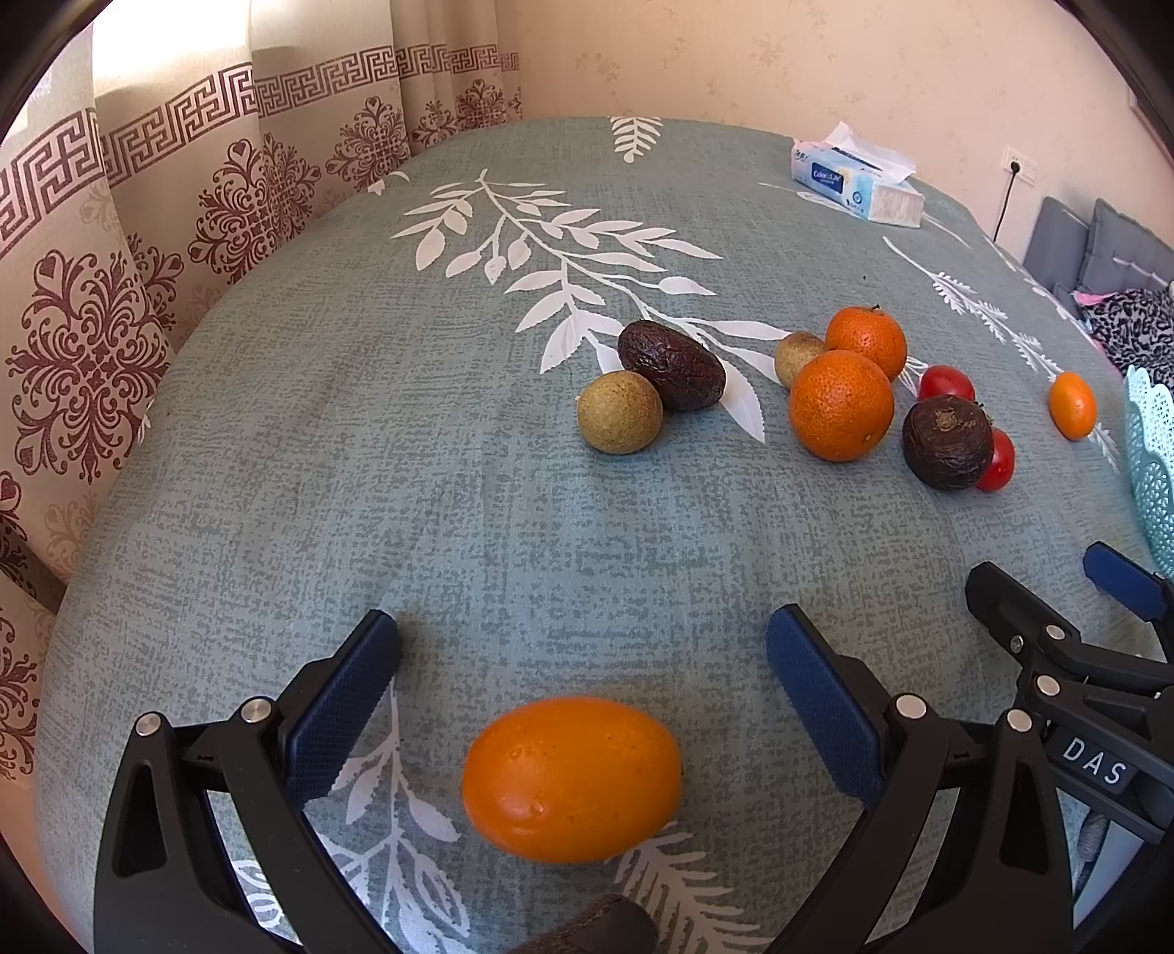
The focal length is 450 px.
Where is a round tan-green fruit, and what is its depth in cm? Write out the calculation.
Position in the image: (621, 412)
Endpoints: (577, 412), (662, 412)
Size in pixels = 662 - 577 = 85 px
True size ~ 2.6 cm
Depth = focal length * true size / size in pixels = 450 * 2.6 / 85 = 13.8 cm
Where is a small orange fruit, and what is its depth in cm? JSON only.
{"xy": [870, 332], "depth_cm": 15.1}
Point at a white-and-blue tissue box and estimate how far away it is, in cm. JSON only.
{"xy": [858, 173], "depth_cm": 28.5}
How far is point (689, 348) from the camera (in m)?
0.139
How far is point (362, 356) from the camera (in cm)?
17.8
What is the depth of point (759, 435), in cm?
15.3
